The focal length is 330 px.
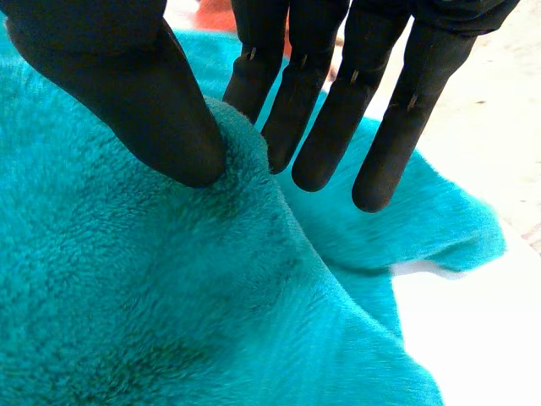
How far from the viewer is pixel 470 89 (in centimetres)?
55.2

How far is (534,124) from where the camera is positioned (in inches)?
18.92

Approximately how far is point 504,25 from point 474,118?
0.481ft

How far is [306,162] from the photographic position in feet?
0.486

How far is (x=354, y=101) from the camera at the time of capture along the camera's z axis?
0.145 meters

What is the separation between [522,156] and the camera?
48.8 centimetres

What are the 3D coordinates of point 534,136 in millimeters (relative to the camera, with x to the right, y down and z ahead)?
(388, -92, 479)

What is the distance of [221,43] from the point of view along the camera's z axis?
315 millimetres

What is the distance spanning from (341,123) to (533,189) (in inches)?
18.95

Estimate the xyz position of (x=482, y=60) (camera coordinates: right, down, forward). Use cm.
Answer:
(35.2, -22.9, 54.1)

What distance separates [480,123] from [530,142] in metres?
0.077

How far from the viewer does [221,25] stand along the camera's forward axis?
353 mm

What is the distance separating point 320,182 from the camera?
15.0cm

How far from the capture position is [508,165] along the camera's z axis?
50.2cm

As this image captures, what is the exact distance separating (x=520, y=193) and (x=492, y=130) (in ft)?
0.351

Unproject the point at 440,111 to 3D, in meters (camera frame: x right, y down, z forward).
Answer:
(0.308, -0.158, 0.588)

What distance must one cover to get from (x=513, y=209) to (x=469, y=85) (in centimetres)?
21.6
